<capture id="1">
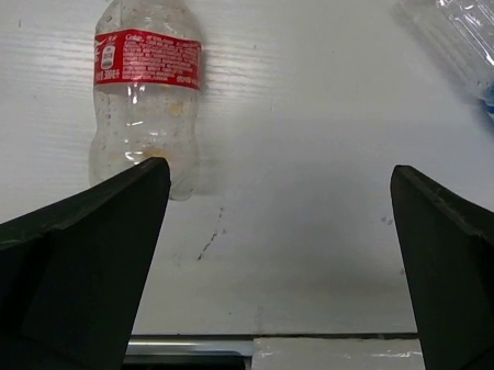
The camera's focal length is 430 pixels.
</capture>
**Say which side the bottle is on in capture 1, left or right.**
left

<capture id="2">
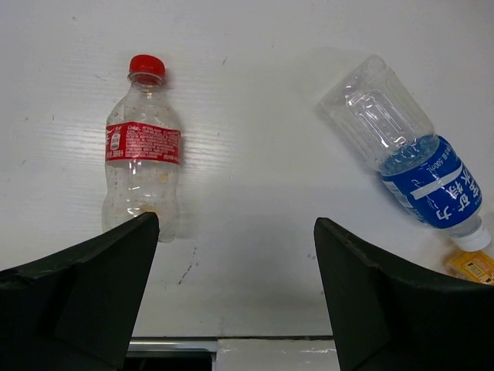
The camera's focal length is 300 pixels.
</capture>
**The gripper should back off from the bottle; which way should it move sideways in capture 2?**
right

